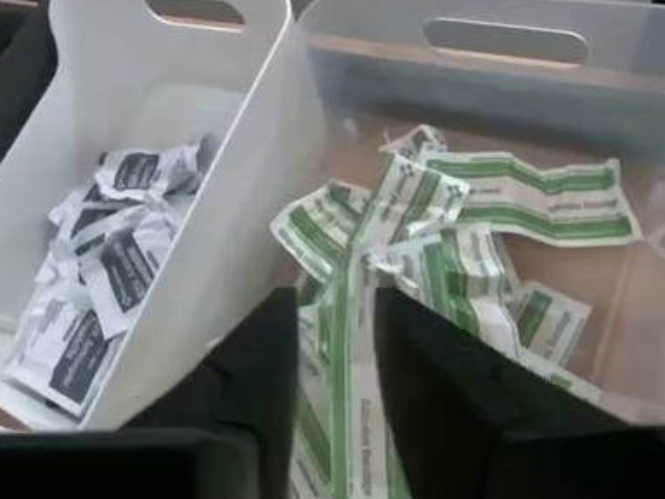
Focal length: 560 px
<question>Tell me whether the white bin at (x=71, y=125) is left or right of the end effector.</question>
<answer>left</answer>
<question>Tell me the distance from the camera to the white bin at (x=71, y=125). [cm] Number only.</question>
<answer>29.5</answer>
<question>How far forward must the end effector still travel before its fingertips come level with the strip at (x=328, y=418) in cm? Number only.</question>
<answer>5.6</answer>
